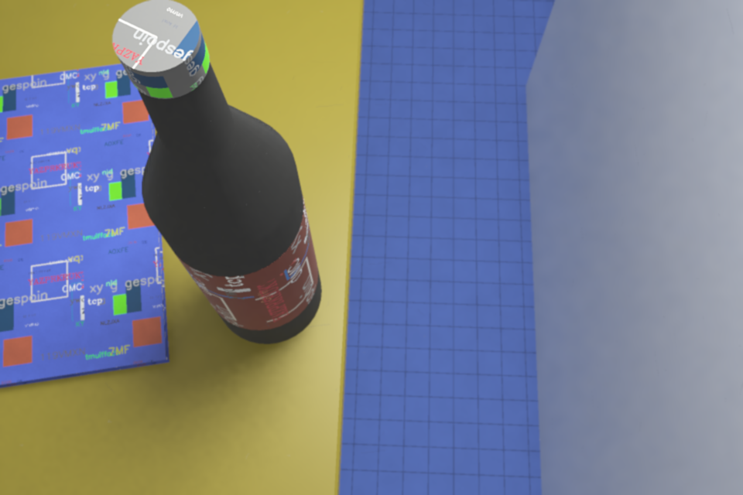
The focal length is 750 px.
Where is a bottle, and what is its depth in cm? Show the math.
Pixel: (219, 182)
Edge pixels: (149, 217), (273, 129)
Span in pixels = √((273 - 149)² + (217 - 129)²) = 152 px
Actual span ≈ 7.2 cm
Depth = focal length × actual span / span in pixels = 750 × 7.2 / 152 = 35.5 cm
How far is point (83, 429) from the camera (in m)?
0.509
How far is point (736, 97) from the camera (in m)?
0.670
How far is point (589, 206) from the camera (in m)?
1.140
